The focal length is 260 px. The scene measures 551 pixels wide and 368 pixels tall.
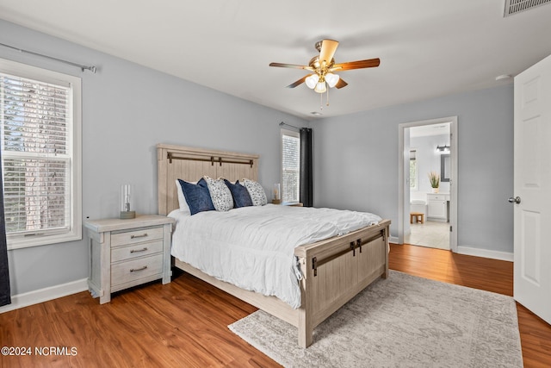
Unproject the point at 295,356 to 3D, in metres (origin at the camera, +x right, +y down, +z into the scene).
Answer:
(0.13, 1.13, 1.72)

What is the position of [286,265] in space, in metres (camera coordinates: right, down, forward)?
(0.08, 0.58, 1.87)

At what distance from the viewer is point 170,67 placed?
3.31 meters

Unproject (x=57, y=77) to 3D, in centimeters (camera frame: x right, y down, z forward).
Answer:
(-216, -105, 260)

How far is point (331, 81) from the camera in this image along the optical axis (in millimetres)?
2730

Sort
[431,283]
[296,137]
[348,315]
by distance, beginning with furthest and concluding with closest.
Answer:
[296,137] > [431,283] > [348,315]

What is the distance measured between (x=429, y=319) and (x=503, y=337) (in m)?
0.47

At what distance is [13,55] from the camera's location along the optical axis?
2.38m

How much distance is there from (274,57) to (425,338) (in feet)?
9.81

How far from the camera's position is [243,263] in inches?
86.0

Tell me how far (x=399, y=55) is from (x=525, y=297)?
8.79ft

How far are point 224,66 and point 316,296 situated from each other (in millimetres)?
2806

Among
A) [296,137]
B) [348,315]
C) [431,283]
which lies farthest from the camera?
[296,137]

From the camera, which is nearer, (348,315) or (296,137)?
(348,315)

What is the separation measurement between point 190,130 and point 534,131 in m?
3.82

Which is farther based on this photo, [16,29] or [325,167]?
[325,167]

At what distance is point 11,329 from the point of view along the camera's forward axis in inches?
80.0

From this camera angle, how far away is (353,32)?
2.46 m

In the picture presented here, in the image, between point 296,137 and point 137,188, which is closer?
point 137,188

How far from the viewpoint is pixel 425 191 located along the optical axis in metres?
7.75

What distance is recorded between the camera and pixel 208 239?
2.59 metres

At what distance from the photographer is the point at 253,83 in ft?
12.5

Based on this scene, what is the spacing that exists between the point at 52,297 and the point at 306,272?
8.32 feet
